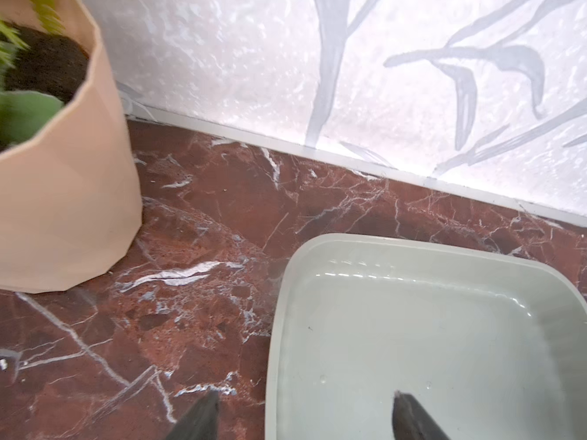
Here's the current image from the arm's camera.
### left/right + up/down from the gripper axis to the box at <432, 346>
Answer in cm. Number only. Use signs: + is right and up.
[14.6, -16.4]

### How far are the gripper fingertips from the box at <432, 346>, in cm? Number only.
28.9

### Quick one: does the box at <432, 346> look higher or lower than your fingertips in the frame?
higher

